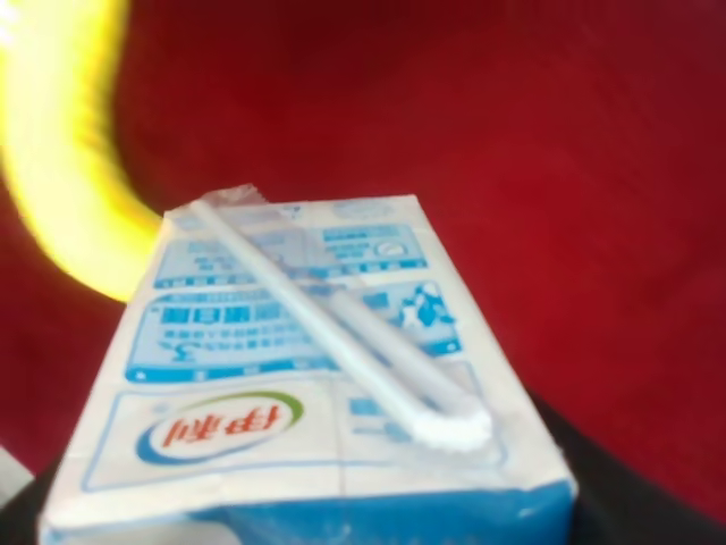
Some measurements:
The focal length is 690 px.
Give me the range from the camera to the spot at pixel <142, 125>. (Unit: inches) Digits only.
13.7
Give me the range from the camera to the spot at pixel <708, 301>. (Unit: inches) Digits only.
12.1
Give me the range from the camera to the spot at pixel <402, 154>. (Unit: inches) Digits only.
12.9
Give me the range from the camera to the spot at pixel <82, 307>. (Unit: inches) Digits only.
14.7
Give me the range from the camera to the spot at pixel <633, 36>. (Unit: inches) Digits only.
11.8
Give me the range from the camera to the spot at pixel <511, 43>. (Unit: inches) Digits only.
12.2
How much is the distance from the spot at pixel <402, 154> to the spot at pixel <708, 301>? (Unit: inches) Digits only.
5.9
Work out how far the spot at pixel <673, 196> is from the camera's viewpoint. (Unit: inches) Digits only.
12.0
